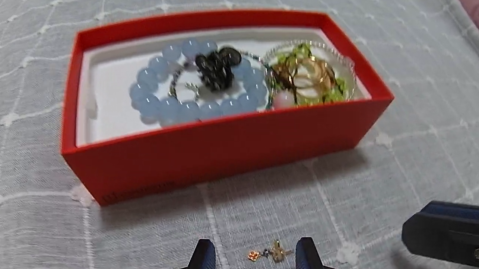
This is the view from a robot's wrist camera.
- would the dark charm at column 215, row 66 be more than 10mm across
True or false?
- true
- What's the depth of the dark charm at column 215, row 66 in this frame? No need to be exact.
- The dark charm at column 215, row 66 sits about 138mm away.
